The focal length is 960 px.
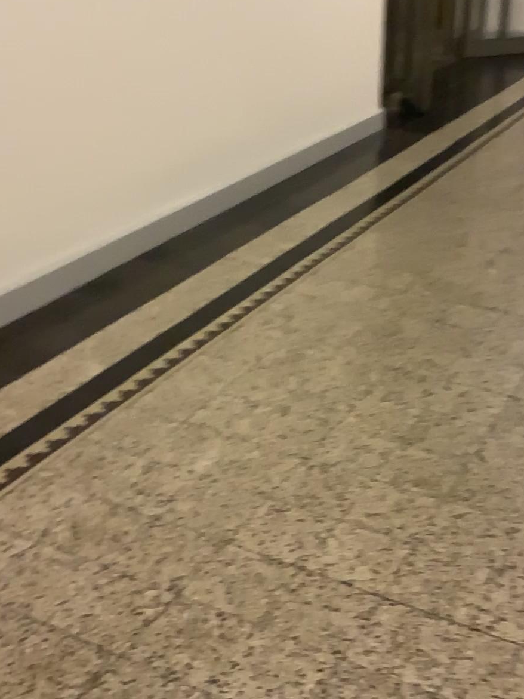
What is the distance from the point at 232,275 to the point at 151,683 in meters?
2.07

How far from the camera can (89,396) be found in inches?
114

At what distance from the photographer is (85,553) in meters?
2.27

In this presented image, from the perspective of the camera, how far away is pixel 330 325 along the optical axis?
11.0 ft

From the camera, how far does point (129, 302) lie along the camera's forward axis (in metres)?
3.54

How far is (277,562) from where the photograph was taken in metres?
2.22

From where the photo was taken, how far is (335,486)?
2.48 m

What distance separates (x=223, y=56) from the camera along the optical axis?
411 centimetres

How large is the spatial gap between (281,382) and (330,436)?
1.11 feet

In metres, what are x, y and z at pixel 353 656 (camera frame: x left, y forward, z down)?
(-0.18, 1.95, 0.61)

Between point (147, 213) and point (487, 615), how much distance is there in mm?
2390

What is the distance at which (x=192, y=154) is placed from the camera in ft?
13.4

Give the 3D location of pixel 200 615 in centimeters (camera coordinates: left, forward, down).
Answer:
(13, 207, 56)

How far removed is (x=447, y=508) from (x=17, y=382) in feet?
4.54

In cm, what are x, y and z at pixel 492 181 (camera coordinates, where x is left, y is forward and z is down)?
(-118, 480, -86)

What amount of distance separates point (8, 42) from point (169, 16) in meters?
0.87

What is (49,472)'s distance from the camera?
2.56 metres
